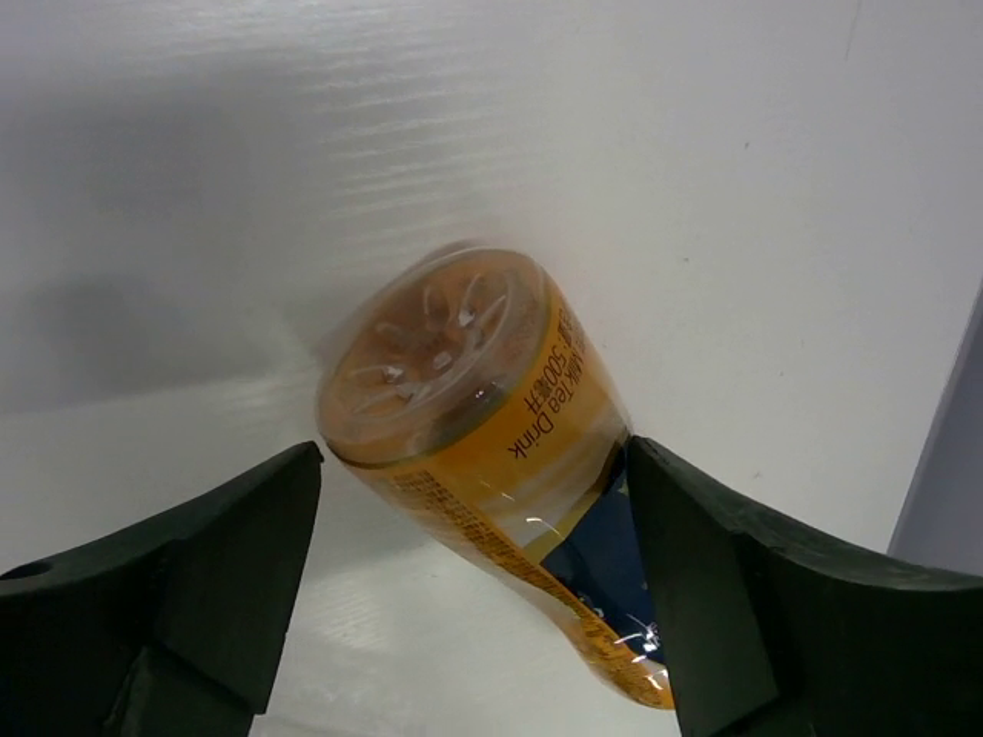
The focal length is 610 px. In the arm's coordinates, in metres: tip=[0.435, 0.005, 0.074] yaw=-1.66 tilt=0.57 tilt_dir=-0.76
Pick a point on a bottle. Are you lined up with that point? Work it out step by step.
Bottle: pixel (469, 403)
Spot straight below the gripper: (473, 451)
Gap right in the image ≈ -0.006 m
Gap up in the image ≈ 0.024 m
Image right, in the arm's axes = (cos(yaw), sin(yaw)) = (cos(-1.66), sin(-1.66)) = (-0.089, -0.996)
Image up, in the arm's axes = (-sin(yaw), cos(yaw)) = (0.996, -0.089)
Move = gap right * image right + gap up * image up = -0.006 * (-0.089, -0.996) + 0.024 * (0.996, -0.089) = (0.024, 0.004) m
Target = tip + move = (0.435, 0.005) + (0.024, 0.004) = (0.459, 0.009) m
Length of the move = sqrt(0.024^2 + 0.004^2) = 0.024 m
Lined up (within 0.02 m)? 0.024 >= 0.02, so no
